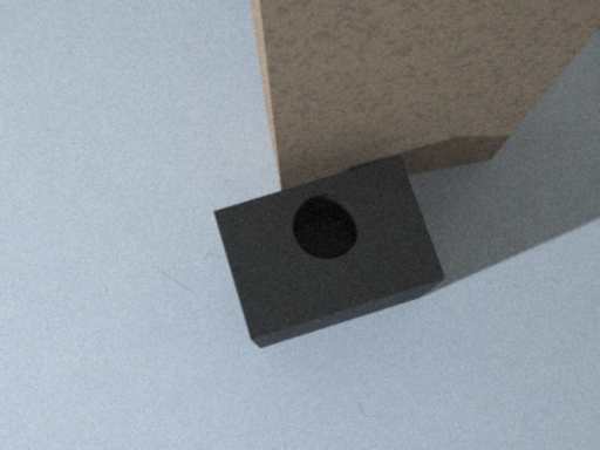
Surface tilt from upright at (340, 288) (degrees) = 90
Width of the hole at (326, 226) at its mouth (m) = 0.03
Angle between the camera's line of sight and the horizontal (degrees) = 76
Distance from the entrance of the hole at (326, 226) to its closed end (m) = 0.04
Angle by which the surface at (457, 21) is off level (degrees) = 90
